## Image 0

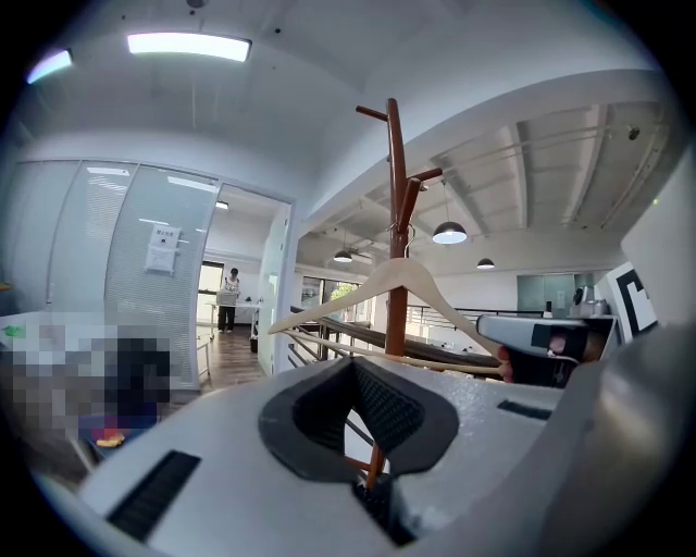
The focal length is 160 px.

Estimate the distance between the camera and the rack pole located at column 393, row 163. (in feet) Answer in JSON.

{"answer_ft": 0.9}

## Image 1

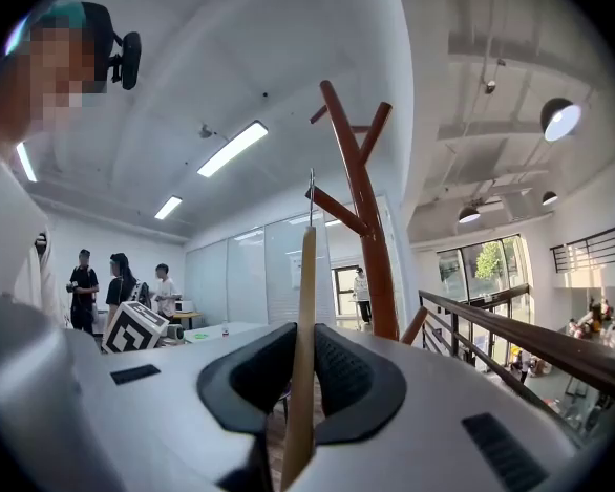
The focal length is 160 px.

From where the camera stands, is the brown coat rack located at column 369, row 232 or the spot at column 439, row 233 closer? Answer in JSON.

{"answer": "brown coat rack located at column 369, row 232"}

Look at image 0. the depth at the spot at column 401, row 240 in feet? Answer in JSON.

{"answer_ft": 0.9}

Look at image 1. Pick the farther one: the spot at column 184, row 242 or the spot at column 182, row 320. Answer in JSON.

{"answer": "spot at column 184, row 242"}

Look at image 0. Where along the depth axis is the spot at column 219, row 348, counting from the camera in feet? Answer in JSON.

{"answer_ft": 8.1}

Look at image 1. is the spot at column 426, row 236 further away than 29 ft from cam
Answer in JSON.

{"answer": false}

